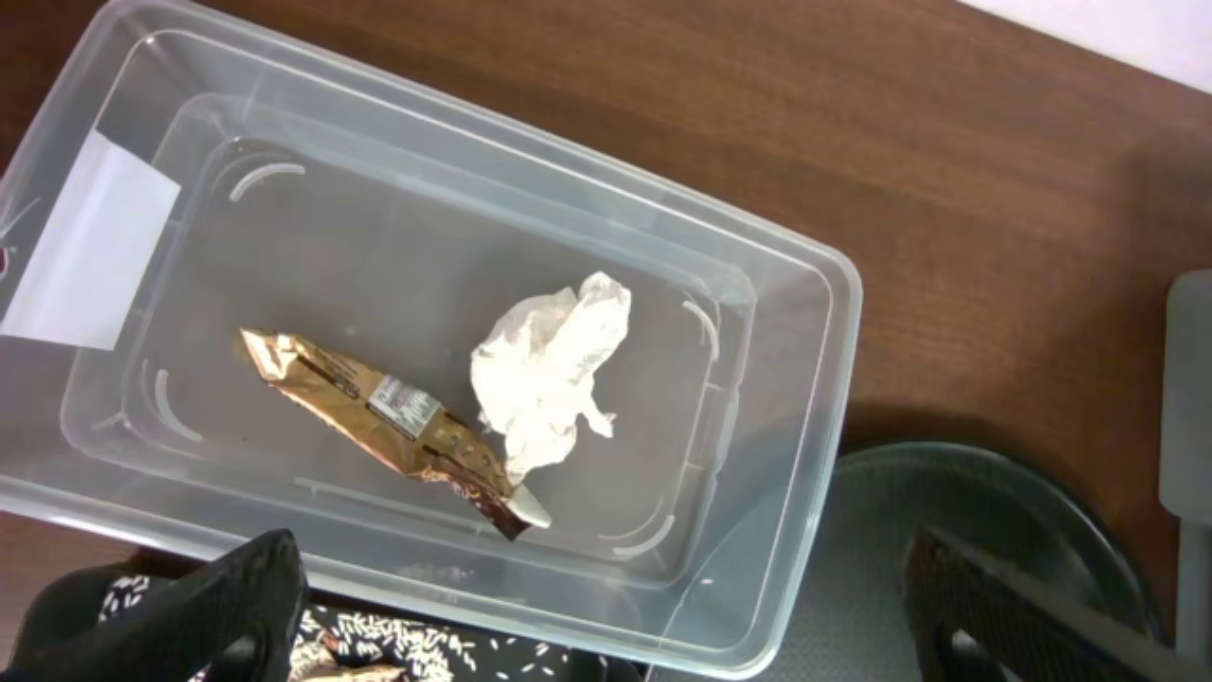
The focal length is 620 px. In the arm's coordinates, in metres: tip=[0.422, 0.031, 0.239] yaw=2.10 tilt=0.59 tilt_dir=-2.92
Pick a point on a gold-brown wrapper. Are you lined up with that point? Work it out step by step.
Gold-brown wrapper: pixel (385, 413)
Spot straight below the gripper: (516, 454)
Error right in the image ≈ -0.063 m
Error up in the image ≈ 0.019 m
Image right, in the arm's axes = (cos(yaw), sin(yaw)) = (cos(2.10), sin(2.10)) = (-0.505, 0.863)
Image up, in the arm's axes = (-sin(yaw), cos(yaw)) = (-0.863, -0.505)
Move = error right × image right + error up × image up = -0.063 × (-0.505, 0.863) + 0.019 × (-0.863, -0.505) = (0.015, -0.064) m
Target = tip + move = (0.422, 0.031) + (0.015, -0.064) = (0.437, -0.033) m
Length of the move = √(0.015² + (-0.064)²) = 0.066 m
Lined up (within 0.02 m)? 0.066 ≥ 0.02, so no
